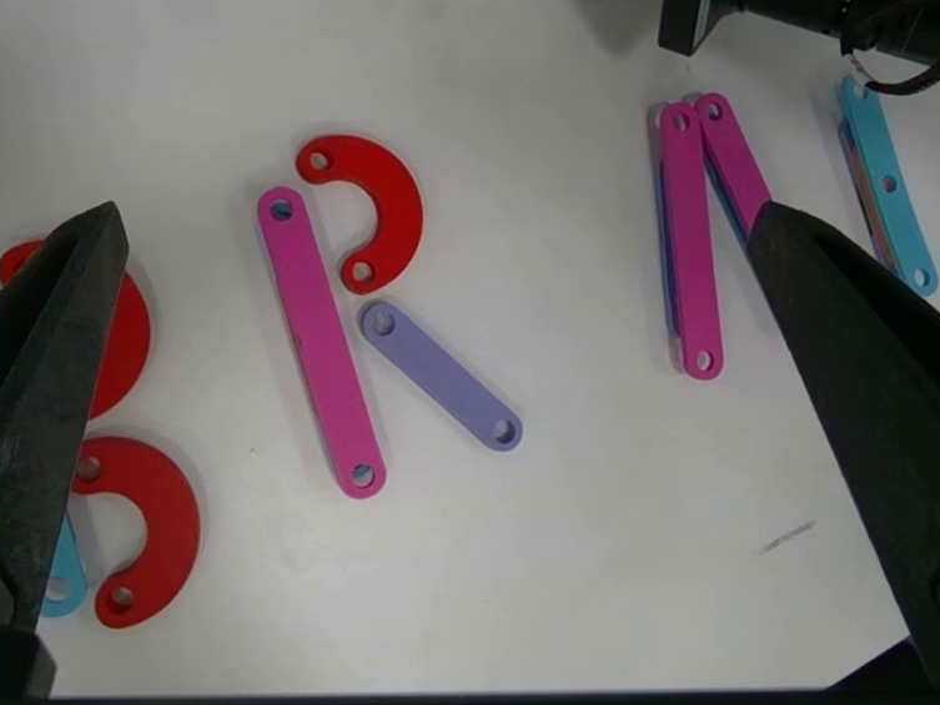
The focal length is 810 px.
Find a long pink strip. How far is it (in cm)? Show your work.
Position in the image: (685, 220)
Opposite edges: (675, 104), (704, 378)
Size in pixels = √((704 − 675)² + (378 − 104)²) = 276 px
Real size ≈ 13.0 cm
Distance from the camera = focal length × real size ÷ size in pixels = 810 × 13.0 ÷ 276 = 38.2 cm
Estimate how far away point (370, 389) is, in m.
0.342
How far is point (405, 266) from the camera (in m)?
0.345
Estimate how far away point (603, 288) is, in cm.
37.3
